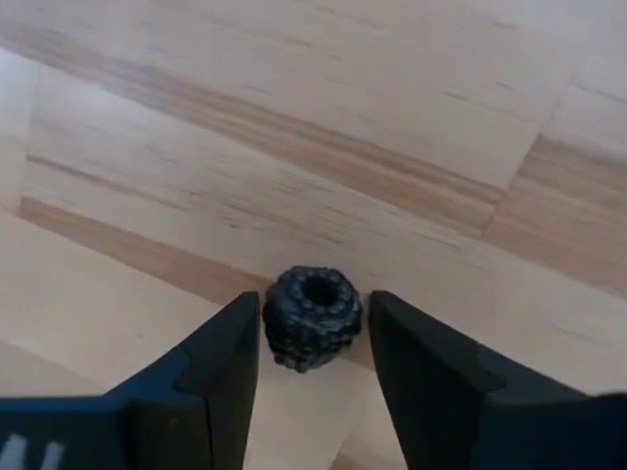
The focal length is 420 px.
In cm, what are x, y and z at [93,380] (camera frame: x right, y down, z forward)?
(-6.8, 4.5, 12.4)

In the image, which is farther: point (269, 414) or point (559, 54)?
point (269, 414)

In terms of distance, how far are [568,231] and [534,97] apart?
1.21 inches

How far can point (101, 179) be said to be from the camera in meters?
0.105

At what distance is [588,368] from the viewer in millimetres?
107

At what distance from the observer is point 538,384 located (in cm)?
6.3

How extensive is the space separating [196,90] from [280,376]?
0.255 feet

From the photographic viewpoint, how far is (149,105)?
99 mm

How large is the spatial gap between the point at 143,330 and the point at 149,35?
0.254 ft

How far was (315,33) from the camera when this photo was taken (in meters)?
0.091

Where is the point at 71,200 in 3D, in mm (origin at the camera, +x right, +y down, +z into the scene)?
(-64, -9, 107)

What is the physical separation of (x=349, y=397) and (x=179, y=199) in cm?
7.0

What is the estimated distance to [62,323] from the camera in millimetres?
119

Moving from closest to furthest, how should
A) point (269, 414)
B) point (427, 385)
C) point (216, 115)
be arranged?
1. point (427, 385)
2. point (216, 115)
3. point (269, 414)

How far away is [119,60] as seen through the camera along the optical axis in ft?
0.315

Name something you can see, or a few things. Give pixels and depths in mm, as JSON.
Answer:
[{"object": "small dark blackberry", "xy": [311, 317], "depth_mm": 91}, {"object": "light wooden table", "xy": [246, 157], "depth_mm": 100}]

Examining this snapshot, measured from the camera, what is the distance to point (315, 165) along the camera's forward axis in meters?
0.099

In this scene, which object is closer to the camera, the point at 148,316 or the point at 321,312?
the point at 321,312
